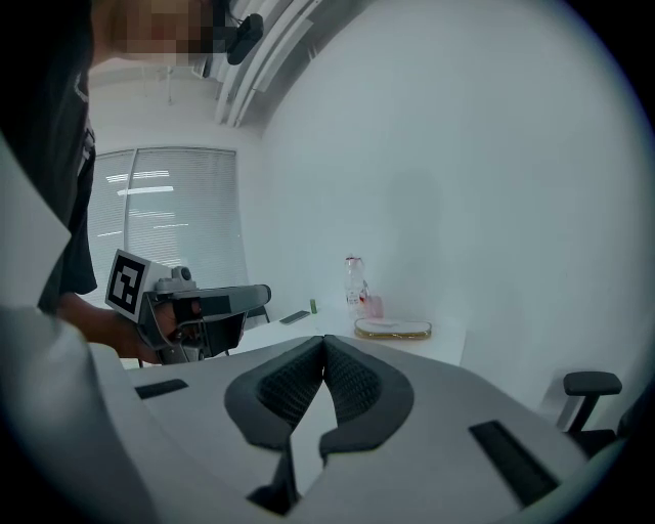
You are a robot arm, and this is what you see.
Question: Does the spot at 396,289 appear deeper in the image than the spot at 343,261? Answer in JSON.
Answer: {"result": false}

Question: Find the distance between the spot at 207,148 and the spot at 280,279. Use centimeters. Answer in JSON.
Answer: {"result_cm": 155.3}

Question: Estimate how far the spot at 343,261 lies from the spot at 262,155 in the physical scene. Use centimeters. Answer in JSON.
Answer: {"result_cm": 156.7}

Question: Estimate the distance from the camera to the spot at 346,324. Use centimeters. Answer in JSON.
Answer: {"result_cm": 64.1}

